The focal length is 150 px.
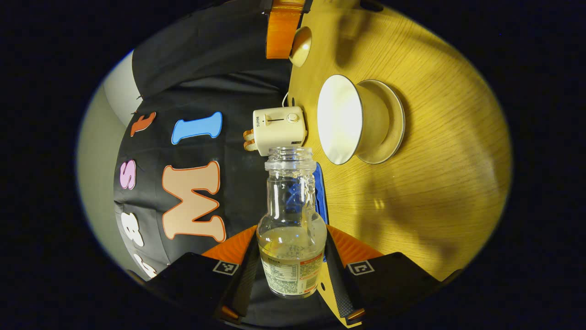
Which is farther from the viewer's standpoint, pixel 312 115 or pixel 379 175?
pixel 312 115

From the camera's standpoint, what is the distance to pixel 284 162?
0.100 metres

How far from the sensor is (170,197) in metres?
0.425

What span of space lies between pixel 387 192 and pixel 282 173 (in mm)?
135

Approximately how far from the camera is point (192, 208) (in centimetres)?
43.6

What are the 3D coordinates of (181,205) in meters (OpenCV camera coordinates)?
(-0.430, 0.164, 0.429)

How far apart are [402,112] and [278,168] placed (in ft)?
0.412

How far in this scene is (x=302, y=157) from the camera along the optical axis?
10.4 cm

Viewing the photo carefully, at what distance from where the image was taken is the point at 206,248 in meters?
0.407

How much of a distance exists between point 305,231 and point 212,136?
0.609 m

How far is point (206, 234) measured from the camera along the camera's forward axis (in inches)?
16.68

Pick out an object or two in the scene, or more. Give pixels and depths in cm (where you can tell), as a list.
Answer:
- wooden table (435, 183)
- saucer (389, 121): 11.5 cm
- cup (341, 119)

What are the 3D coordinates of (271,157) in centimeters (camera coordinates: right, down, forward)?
(-1.6, -0.8, 10.5)

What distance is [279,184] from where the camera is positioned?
0.330 feet

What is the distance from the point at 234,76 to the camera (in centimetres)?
63.9

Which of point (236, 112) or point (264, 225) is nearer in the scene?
point (264, 225)

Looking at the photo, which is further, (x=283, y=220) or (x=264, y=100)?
(x=264, y=100)

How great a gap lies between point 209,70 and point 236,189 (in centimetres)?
78.9
